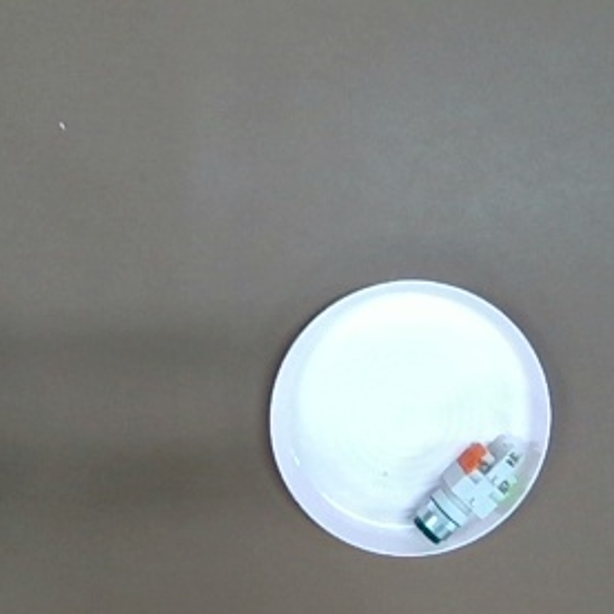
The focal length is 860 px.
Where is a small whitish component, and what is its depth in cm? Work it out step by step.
Location: (479, 482)
Opposite edges: (427, 535), (519, 443)
Size in the image = sqrt((519 - 427)**2 + (535 - 443)**2) = 130 px
Physical size ~ 8.6 cm
Depth = focal length * physical size / size in the image = 860 * 8.6 / 130 = 56.9 cm
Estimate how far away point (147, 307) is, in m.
0.570
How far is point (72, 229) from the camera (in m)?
0.564
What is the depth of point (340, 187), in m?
0.561
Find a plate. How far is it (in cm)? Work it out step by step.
Location: (411, 373)
Opposite edges: (271, 417), (550, 417)
Size in the image = 550 - 271 = 279 px
Physical size ~ 18.4 cm
Depth = focal length * physical size / size in the image = 860 * 18.4 / 279 = 56.7 cm
